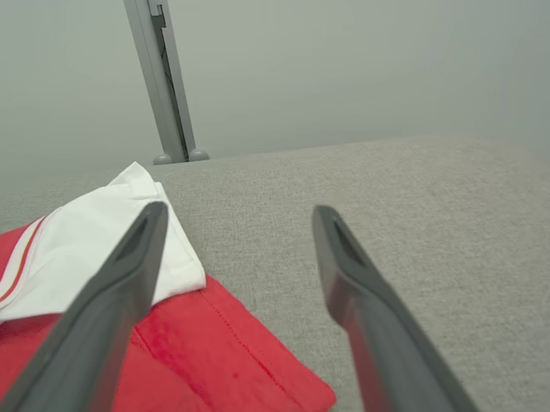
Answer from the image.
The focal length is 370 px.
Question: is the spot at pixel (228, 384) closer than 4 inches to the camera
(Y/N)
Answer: N

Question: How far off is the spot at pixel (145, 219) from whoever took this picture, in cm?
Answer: 9.4 centimeters

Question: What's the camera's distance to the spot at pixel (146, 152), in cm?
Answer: 67.8 centimeters

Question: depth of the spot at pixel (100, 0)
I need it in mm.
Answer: 531 millimeters

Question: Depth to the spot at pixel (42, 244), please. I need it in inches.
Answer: 8.6 inches

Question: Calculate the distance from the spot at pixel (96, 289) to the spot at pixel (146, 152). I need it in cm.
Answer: 65.1 centimeters

